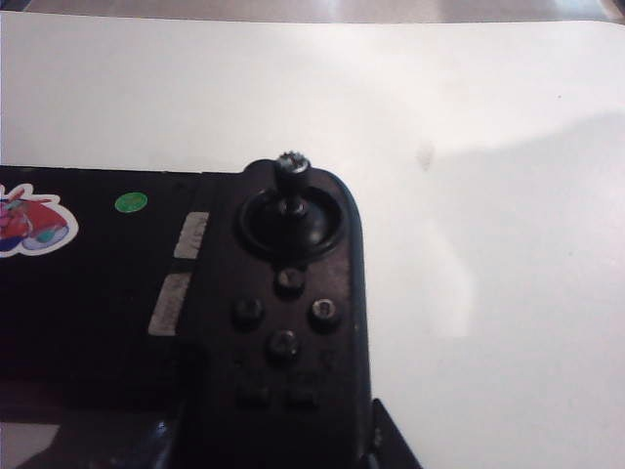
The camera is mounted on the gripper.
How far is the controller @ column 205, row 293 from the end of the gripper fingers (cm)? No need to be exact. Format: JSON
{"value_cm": 3}
